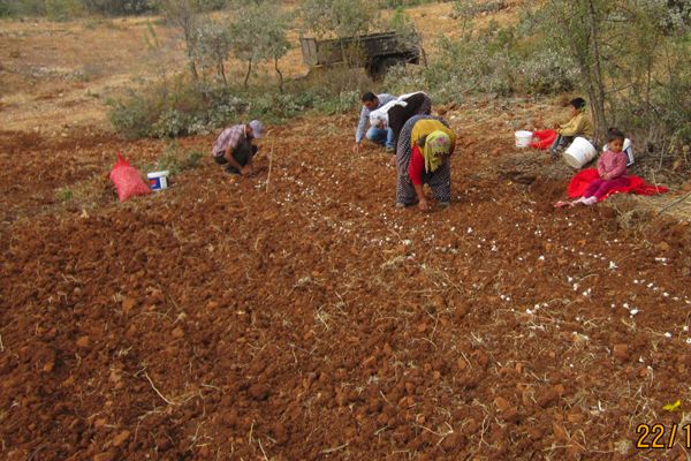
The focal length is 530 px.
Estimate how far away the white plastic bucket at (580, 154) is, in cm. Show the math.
Edge pixels: (591, 141), (569, 166)
True span ≈ 30.3 cm
Apparent span = √((591 - 569)² + (166 - 141)²) = 33 px
Depth = focal length · true span / apparent span = 530 · 30.3 / 33 = 486.6 cm
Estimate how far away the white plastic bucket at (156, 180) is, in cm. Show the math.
Edge pixels: (146, 176), (168, 176)
True span ≈ 23.6 cm
Apparent span = 168 - 146 = 22 px
Depth = focal length · true span / apparent span = 530 · 23.6 / 22 = 568.5 cm
